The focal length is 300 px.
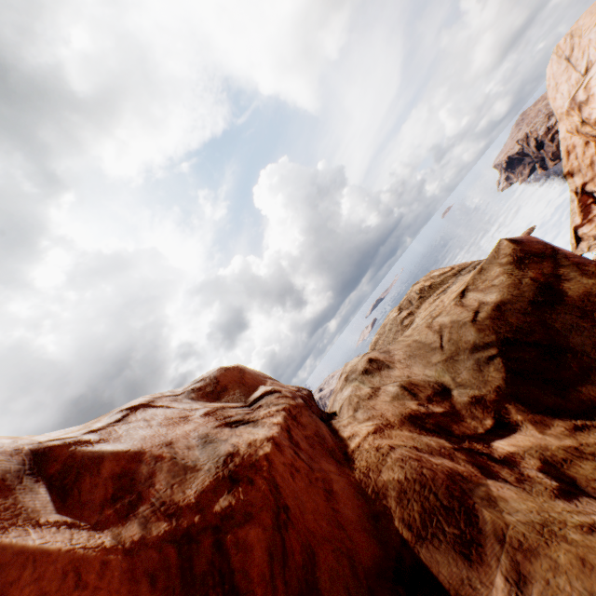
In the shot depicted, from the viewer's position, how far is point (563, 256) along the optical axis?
21.2ft

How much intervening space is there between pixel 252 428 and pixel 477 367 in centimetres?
488

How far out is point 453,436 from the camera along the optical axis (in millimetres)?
5375

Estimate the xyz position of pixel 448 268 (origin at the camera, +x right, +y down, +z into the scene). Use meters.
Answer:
(5.90, -1.15, 11.69)

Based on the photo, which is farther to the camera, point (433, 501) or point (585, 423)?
point (585, 423)

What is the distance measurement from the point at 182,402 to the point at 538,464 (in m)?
6.53

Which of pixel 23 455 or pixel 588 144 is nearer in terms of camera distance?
pixel 23 455

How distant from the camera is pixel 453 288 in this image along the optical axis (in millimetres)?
9648

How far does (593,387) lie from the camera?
16.2ft

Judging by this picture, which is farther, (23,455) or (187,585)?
(23,455)

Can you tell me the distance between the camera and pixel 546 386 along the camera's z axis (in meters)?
5.36

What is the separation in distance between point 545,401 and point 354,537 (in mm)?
4179

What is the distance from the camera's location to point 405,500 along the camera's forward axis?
12.6 feet

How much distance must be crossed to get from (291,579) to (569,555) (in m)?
2.54

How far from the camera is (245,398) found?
24.0 ft

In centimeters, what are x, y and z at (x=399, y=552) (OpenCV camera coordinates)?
(120, 301, 353)

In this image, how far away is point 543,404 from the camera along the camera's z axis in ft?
17.3

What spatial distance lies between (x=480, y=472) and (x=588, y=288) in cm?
417

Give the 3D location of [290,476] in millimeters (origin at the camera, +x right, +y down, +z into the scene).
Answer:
(-105, 2358, 3939)

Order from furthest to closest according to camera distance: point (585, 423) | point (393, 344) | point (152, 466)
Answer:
point (393, 344) → point (585, 423) → point (152, 466)

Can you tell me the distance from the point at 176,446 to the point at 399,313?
33.0 feet

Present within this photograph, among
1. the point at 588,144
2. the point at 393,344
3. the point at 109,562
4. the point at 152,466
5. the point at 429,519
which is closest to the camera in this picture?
the point at 109,562

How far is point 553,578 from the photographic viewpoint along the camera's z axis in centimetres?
255
